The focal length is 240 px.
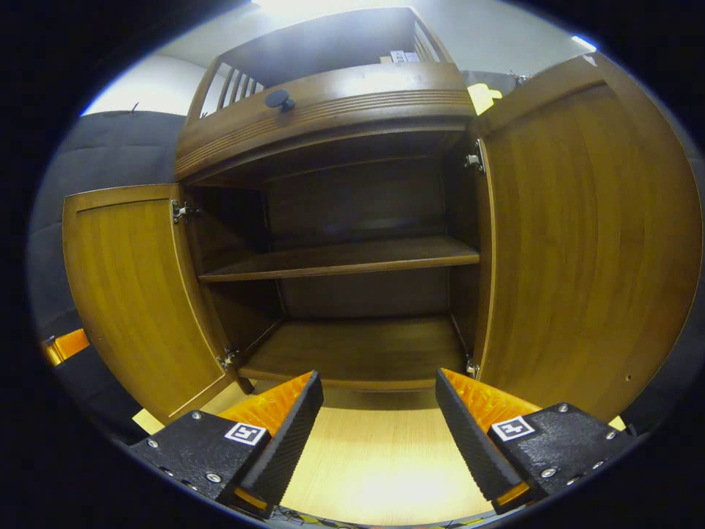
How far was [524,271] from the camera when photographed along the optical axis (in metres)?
0.203

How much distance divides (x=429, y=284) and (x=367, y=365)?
355mm

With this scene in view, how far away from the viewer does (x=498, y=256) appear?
0.874ft

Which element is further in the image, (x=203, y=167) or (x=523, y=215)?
(x=203, y=167)

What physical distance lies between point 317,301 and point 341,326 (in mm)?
139

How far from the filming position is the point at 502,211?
23.8cm

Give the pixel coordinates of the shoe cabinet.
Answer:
(345,257)

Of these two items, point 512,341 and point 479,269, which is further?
point 479,269

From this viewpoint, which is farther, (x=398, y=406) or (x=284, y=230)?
(x=284, y=230)

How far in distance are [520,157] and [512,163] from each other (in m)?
0.019

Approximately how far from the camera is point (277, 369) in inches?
19.89

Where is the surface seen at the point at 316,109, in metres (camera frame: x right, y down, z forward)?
(-0.062, -0.267, 0.284)

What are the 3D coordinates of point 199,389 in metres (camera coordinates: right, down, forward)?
(-0.352, 0.307, 0.368)

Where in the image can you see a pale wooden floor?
[382, 470]

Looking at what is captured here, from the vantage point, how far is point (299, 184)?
2.258 feet

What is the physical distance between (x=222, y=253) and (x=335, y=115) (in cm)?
44.7

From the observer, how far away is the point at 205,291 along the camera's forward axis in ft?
1.525

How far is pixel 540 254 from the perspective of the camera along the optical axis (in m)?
0.171

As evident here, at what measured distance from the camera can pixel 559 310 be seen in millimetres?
140
